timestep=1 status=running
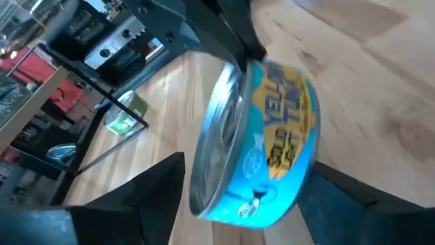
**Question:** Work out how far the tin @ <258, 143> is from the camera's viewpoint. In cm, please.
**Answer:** Maybe 7.9 cm.

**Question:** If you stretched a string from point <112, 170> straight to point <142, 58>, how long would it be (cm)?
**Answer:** Best guess: 25.2 cm.

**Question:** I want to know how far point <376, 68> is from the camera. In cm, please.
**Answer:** 17.6 cm.

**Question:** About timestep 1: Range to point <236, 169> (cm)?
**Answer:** Estimated at 7.9 cm.

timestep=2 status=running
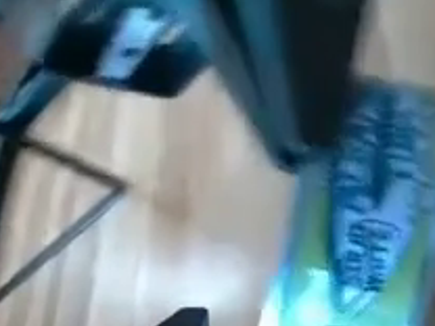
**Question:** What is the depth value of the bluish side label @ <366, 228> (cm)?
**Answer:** Approximately 13.5 cm.

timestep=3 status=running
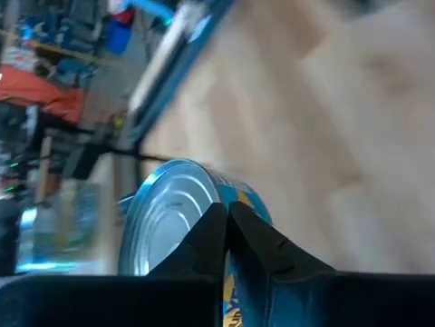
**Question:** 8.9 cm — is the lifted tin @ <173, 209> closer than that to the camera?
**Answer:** no

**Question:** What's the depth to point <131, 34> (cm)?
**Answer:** 424.3 cm or so.

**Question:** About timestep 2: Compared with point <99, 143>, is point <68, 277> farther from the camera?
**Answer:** no

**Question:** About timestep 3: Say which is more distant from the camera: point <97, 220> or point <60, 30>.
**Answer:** Point <60, 30> is the more distant one.

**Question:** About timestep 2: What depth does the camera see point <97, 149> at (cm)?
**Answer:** Depth: 50.5 cm.

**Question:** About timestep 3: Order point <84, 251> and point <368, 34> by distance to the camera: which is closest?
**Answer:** Point <368, 34>, it seems.

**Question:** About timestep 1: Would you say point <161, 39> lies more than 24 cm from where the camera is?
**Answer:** no

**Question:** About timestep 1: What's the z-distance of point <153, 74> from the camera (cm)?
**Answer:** About 52.8 cm.

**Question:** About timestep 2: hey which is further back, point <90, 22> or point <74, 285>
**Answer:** Point <74, 285> is more distant.

